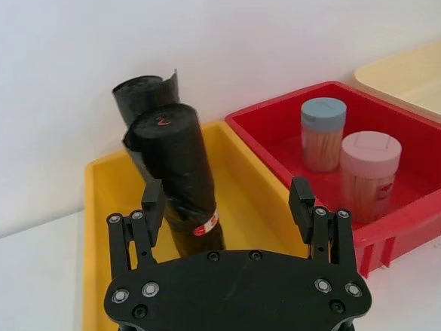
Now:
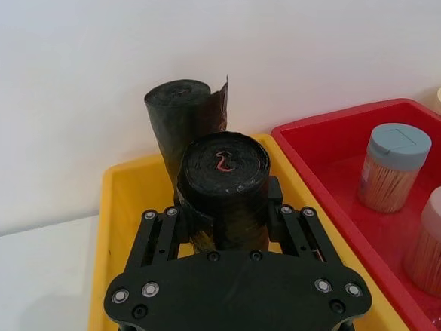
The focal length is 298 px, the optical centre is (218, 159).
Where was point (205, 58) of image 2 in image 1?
[160, 62]
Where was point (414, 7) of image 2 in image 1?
[322, 8]
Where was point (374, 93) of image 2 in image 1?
[306, 79]
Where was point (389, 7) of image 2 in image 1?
[302, 9]
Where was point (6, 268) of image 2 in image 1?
[4, 263]
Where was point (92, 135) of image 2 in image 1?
[71, 136]
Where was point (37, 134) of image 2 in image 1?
[23, 140]
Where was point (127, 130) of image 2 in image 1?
[102, 129]
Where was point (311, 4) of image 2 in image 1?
[239, 11]
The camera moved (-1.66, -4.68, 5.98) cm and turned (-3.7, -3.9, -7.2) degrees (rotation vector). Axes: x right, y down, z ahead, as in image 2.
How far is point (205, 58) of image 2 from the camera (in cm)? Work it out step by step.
In image 1: (160, 62)
Lens distortion: small
Without the rotation = (160, 62) rotated by (3.7, 3.9, 7.2) degrees = (194, 36)
Shift in y = 36 - 58 = -22 px
Pixels from centre = 36 - 159 = -123 px
Depth = (focal length * move down - pixels from centre * move ahead) / shift = (298 * (-4.68) - (-123) * 5.98) / (-22) = (-1394.64 - (-735.54)) / (-22) = -659.1 / (-22) = 30.0 cm
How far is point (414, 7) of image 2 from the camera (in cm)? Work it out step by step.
In image 1: (322, 8)
Lens distortion: small
Without the rotation = (322, 8) rotated by (3.7, 3.9, 7.2) degrees = (370, -5)
Shift in x = 370 - 414 = -44 px
Pixels from centre = 370 - 218 = 152 px
Depth = (focal length * move right - pixels from centre * move ahead) / shift = (298 * (-1.66) - 152 * 5.98) / (-44) = (-494.68 - 908.96) / (-44) = -1403.64 / (-44) = 31.9 cm
